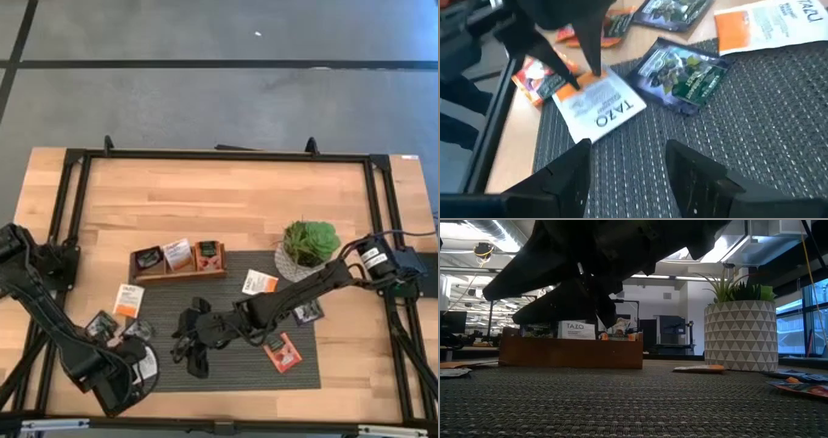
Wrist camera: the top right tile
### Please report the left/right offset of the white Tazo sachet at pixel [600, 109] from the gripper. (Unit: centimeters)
2.0 centimeters left

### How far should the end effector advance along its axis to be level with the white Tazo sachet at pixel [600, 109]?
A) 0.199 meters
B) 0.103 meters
B) 0.103 meters

